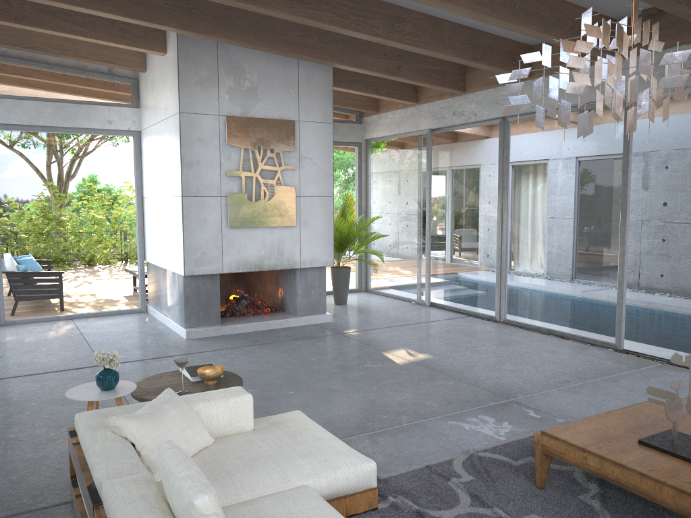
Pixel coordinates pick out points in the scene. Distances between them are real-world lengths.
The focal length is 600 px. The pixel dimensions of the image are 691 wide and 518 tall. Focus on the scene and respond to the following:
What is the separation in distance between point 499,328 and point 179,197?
4338 millimetres

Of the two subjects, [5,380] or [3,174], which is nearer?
[5,380]

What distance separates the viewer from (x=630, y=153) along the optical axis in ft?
21.0

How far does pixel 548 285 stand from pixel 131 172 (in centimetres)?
603

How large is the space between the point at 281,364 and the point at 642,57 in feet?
14.9

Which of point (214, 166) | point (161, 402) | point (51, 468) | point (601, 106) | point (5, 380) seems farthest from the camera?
point (214, 166)

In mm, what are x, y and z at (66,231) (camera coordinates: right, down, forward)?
(-3912, -393, 8390)

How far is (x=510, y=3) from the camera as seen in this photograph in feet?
17.9

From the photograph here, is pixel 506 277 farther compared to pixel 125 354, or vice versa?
pixel 506 277

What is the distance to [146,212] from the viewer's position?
8.67 m

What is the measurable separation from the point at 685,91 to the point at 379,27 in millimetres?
4041

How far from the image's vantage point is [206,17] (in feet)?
21.0

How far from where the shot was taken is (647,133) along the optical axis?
1055 centimetres

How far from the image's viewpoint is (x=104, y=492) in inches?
93.9

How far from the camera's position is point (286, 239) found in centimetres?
776

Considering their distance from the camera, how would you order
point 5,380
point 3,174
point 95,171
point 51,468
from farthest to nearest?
point 95,171 > point 3,174 > point 5,380 > point 51,468

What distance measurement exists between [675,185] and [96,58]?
30.4 feet

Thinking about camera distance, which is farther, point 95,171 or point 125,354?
point 95,171

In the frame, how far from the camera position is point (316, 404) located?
489cm

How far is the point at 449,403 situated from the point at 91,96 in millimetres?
6629

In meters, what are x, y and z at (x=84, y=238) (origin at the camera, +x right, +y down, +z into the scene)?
(-3.71, -0.29, 8.52)

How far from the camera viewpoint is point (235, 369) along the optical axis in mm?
5915

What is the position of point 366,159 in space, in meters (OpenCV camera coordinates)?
(0.38, -1.78, 10.67)
